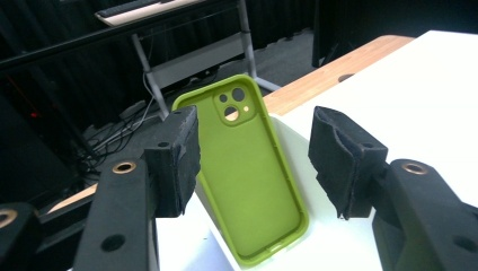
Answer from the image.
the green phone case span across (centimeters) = 7.4
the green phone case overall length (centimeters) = 15.3
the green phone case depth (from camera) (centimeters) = 21.5
